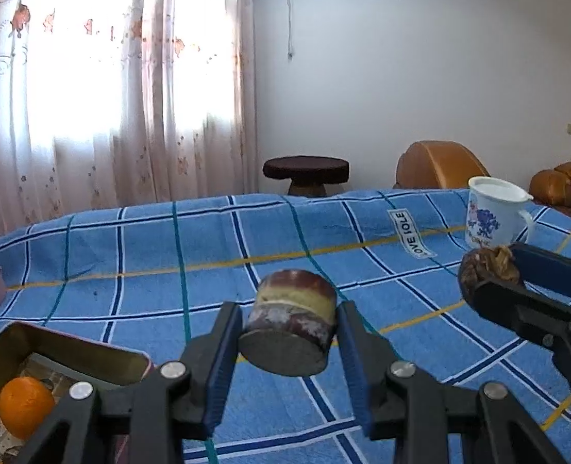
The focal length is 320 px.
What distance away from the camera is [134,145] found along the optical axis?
4.041 feet

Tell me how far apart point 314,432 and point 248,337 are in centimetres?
11.2

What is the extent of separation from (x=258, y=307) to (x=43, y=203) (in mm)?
1112

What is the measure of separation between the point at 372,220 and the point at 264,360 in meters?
0.345

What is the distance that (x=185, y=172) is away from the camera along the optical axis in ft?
5.500

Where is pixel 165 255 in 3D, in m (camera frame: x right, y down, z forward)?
(-0.146, 0.029, 0.363)

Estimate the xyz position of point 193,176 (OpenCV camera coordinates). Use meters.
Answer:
(-0.533, -0.320, 1.752)

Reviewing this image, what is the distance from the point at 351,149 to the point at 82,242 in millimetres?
2336

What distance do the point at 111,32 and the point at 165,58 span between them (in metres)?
0.361

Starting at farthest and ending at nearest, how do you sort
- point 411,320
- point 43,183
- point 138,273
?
1. point 43,183
2. point 138,273
3. point 411,320

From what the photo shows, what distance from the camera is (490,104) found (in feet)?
6.565

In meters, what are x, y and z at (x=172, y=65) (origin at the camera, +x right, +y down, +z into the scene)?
(-0.585, -0.863, 1.396)

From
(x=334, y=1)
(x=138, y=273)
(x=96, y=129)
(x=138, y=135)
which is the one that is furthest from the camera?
(x=334, y=1)

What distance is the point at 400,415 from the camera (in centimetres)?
6.4

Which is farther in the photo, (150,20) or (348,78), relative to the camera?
(348,78)

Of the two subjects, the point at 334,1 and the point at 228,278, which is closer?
the point at 228,278

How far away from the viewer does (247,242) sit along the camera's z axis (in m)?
0.387

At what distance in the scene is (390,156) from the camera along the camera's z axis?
237.6 cm

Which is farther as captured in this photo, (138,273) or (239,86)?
(239,86)

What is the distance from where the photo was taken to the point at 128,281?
12.88 inches

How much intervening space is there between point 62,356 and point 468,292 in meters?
0.270

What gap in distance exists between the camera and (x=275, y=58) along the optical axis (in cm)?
232.1

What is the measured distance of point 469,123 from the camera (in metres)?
2.111
